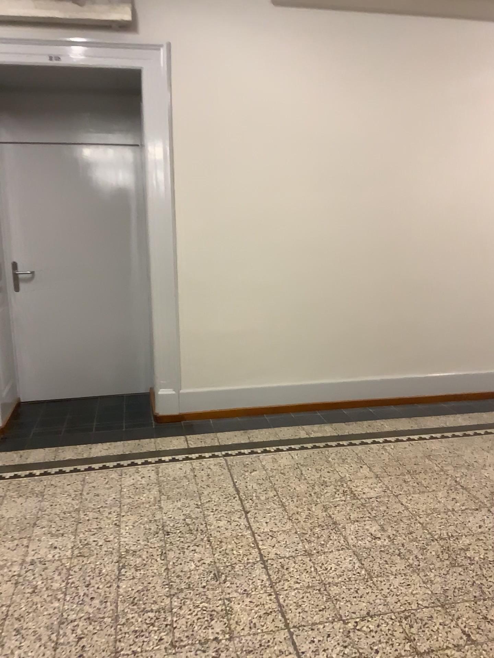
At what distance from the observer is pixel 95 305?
434cm

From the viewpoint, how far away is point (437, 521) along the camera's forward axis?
8.61 ft

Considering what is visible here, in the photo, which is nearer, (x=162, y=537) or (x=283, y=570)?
(x=283, y=570)

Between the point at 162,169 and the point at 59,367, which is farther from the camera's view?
the point at 59,367

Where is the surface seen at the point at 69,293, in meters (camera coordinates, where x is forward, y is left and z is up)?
(4.28, 1.38, 0.23)

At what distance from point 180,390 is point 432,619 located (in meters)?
2.31

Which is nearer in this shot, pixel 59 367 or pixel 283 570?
pixel 283 570

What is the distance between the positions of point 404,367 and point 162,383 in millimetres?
1878

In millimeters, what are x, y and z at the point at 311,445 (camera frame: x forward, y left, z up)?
(3492, -417, -785)

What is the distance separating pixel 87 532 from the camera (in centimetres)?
255

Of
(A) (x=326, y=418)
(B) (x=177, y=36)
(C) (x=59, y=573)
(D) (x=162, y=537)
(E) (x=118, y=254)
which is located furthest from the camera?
(E) (x=118, y=254)

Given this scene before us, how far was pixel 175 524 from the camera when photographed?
2.60m

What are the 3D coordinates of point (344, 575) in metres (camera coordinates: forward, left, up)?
(2.23, -0.40, -1.04)

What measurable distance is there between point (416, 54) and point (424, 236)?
1271 mm

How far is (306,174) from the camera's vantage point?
3.82 meters

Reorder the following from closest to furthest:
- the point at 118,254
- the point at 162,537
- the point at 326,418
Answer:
1. the point at 162,537
2. the point at 326,418
3. the point at 118,254

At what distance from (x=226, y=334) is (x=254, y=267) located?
520 mm

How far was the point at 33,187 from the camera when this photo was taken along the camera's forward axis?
406 centimetres

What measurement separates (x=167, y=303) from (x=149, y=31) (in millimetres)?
1738

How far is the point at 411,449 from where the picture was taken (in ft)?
11.2

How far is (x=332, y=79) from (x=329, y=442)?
2436 mm

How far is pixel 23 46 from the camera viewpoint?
10.8ft

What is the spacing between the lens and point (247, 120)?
366cm
